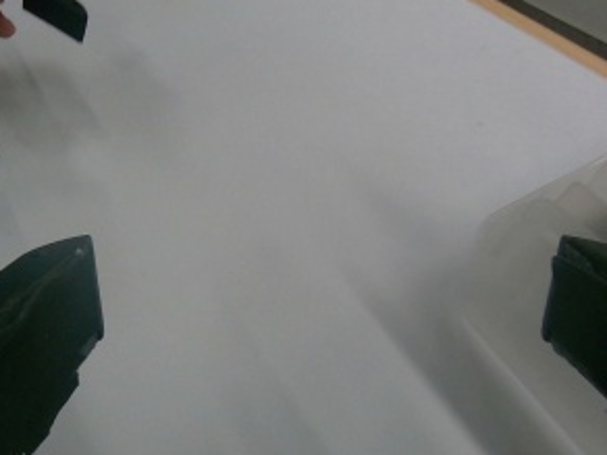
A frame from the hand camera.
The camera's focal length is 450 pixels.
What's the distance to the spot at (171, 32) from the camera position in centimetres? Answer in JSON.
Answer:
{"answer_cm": 37}
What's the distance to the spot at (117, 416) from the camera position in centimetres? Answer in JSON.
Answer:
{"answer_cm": 20}
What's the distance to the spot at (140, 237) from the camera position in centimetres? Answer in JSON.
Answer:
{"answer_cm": 25}
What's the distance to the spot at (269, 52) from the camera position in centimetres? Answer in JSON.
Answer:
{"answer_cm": 37}
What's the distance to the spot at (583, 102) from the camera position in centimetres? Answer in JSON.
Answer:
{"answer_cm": 35}
